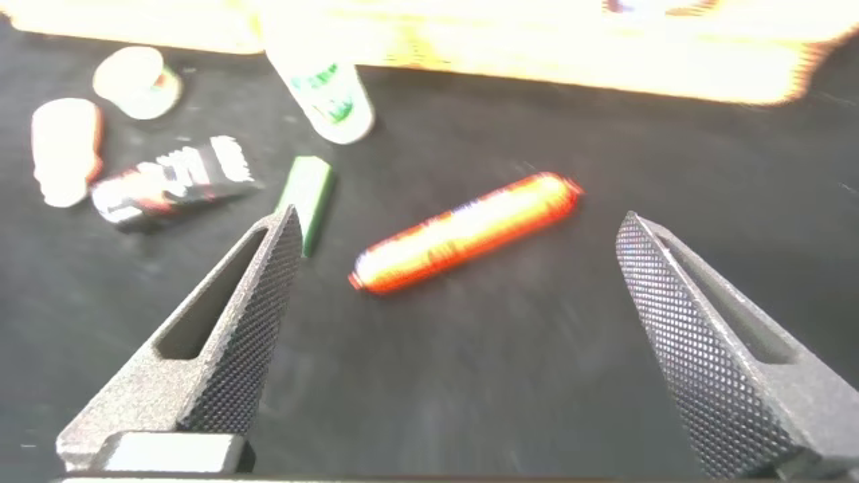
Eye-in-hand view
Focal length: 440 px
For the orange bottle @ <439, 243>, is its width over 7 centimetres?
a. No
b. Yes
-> a
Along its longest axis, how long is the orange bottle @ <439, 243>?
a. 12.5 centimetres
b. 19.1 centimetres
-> b
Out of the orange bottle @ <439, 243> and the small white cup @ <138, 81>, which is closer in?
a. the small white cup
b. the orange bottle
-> b
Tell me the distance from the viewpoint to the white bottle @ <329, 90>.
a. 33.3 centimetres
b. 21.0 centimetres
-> a
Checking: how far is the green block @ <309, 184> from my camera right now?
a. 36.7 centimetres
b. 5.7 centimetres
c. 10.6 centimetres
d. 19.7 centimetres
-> a
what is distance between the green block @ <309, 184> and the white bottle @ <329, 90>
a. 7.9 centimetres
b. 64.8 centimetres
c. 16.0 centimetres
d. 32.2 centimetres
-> a
